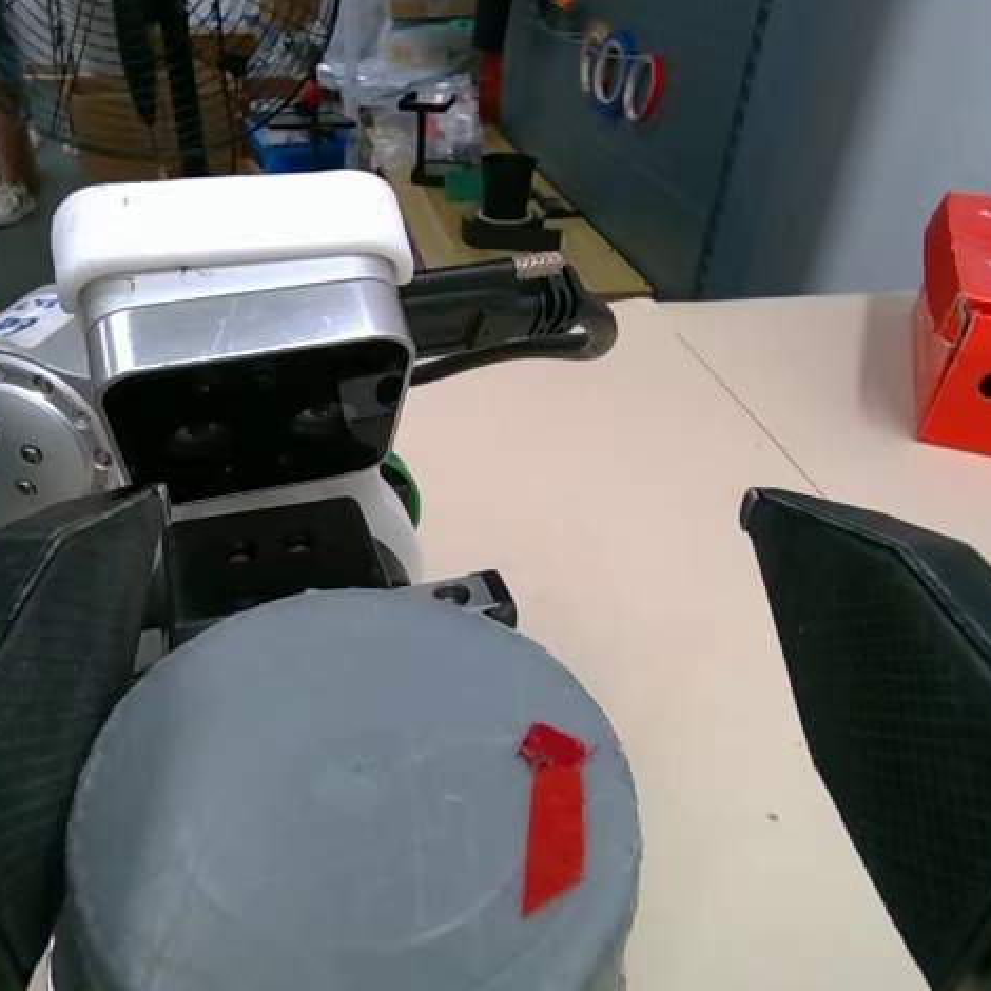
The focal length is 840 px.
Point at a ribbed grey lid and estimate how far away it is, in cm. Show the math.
Pixel: (300, 806)
Opposite edges: (79, 790), (633, 790)
Size in pixels = 633 - 79 = 554 px
Physical size ≈ 4.7 cm
Depth = focal length * physical size / size in pixels = 840 * 4.7 / 554 = 7.1 cm
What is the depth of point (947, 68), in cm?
84.9
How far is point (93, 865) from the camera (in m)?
0.066
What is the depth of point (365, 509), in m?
0.145
